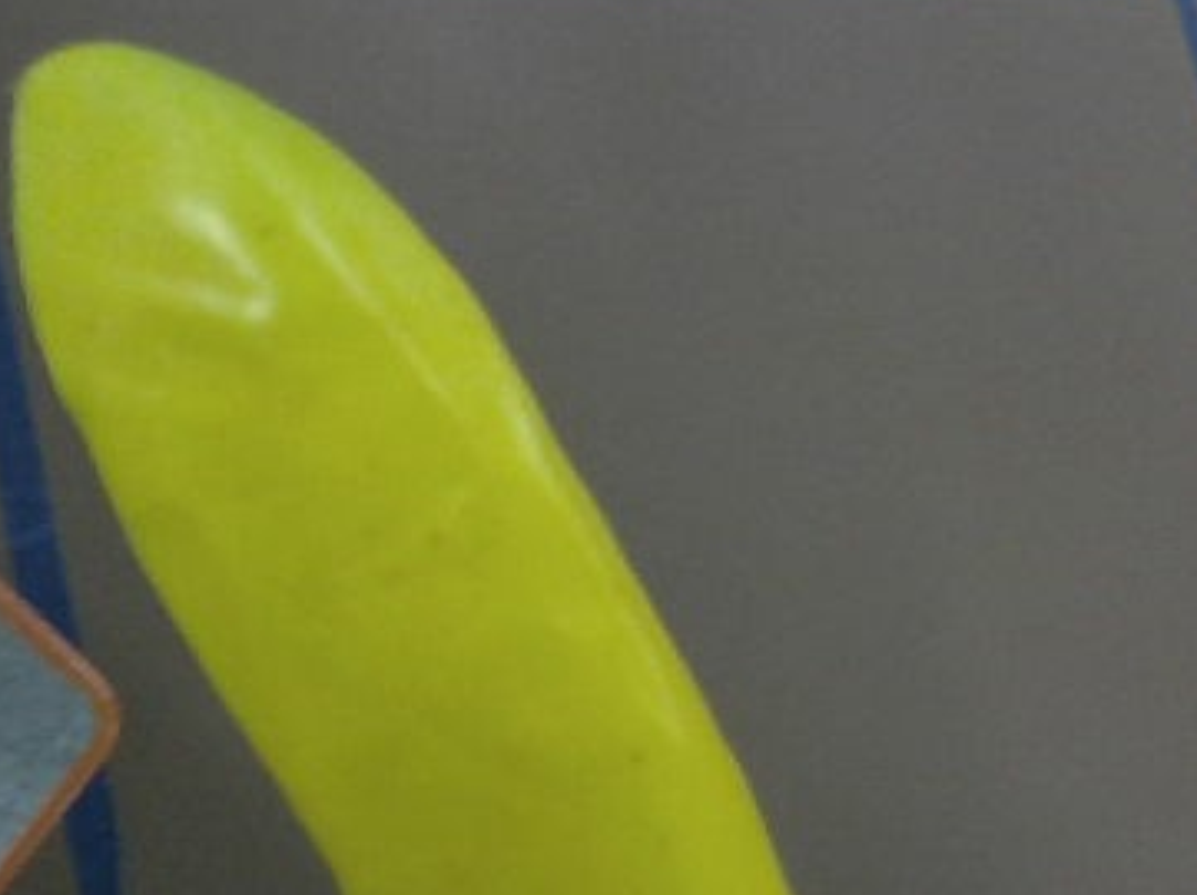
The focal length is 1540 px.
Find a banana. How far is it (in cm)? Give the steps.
Location: (366, 379)
Edge pixels: (274, 771), (642, 589)
Apparent span = sqrt((642 - 274)^2 + (771 - 589)^2) = 411 px
True span: about 4.2 cm
Distance = focal length * true span / apparent span = 1540 * 4.2 / 411 = 15.7 cm
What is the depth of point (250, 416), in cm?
14.8
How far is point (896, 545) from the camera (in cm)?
40.4
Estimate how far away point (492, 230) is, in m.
0.37
